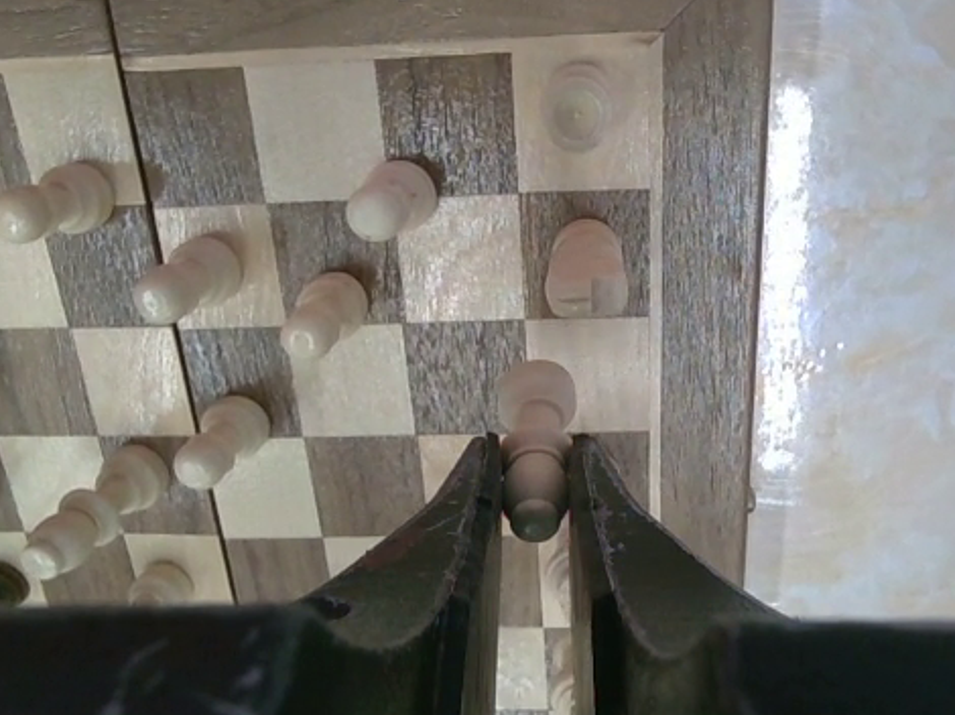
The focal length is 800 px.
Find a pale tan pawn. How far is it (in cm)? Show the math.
Position in the image: (135, 472)
Edge pixels: (29, 574), (157, 455)
Apparent size = √((157 − 29)² + (574 − 455)²) = 175 px
Real size ≈ 4.2 cm
Distance from the camera = focal length × real size / apparent size = 800 × 4.2 / 175 = 19.2 cm
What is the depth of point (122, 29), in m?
0.174
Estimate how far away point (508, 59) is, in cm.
17.3
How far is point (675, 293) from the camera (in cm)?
19.0
